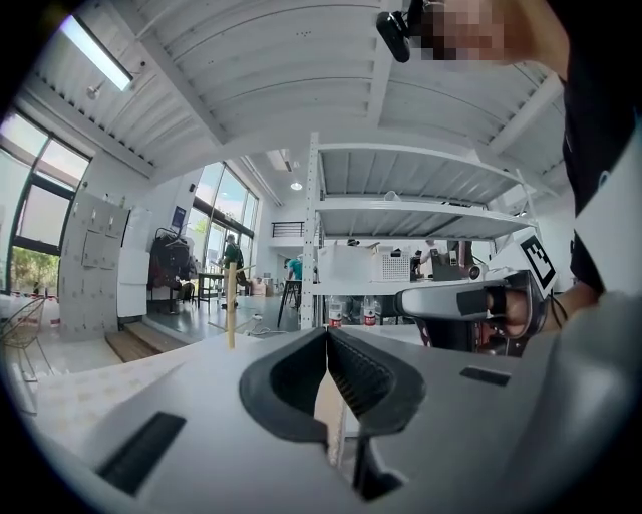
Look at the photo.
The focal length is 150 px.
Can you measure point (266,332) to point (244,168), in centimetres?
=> Approximately 557.8 centimetres.
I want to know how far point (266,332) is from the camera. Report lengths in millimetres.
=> Point (266,332) sits about 1802 millimetres away.
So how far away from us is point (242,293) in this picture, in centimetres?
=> Looks like 509.3 centimetres.
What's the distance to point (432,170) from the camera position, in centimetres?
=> Looks like 94.1 centimetres.
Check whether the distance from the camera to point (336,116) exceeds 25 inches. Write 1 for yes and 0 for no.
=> 1
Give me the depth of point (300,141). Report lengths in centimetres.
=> It's roughly 158.3 centimetres from the lens.
